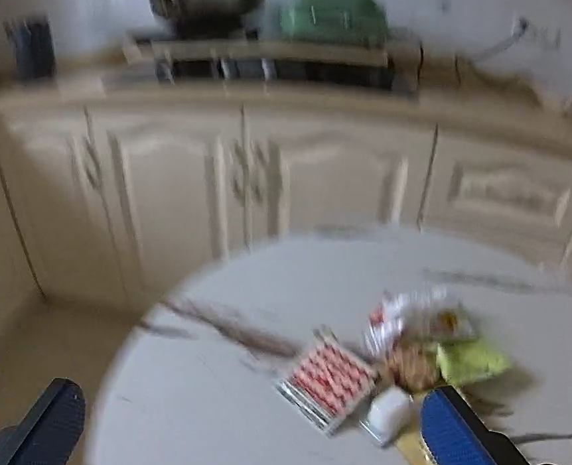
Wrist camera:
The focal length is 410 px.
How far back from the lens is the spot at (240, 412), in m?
Depth: 0.278 m.
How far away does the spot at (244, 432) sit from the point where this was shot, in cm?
Approximately 26.4 cm.
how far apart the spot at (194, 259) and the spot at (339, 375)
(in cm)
About 96.6 cm apart.
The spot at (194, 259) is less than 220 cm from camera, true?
yes
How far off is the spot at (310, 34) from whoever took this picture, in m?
Roughly 0.970 m.
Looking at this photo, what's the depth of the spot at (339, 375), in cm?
About 31.3 cm from the camera.
